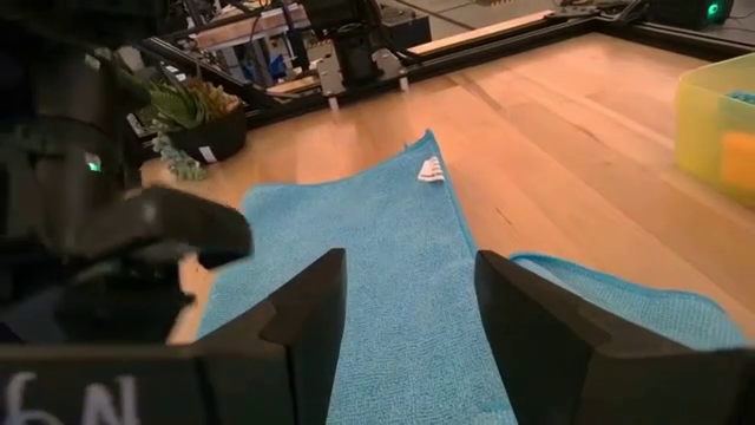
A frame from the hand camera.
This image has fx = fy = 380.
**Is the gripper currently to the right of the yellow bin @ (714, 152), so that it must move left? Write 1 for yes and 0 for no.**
0

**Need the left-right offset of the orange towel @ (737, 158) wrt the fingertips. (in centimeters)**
right by 22.3cm

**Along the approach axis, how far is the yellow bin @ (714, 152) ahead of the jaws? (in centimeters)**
16.4cm

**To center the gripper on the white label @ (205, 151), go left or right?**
left

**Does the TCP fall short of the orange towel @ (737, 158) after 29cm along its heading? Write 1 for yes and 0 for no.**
0

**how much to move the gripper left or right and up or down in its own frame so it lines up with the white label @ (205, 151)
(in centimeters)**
left by 22.8cm, then down by 4.1cm

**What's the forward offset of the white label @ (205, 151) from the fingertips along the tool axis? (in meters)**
0.375m

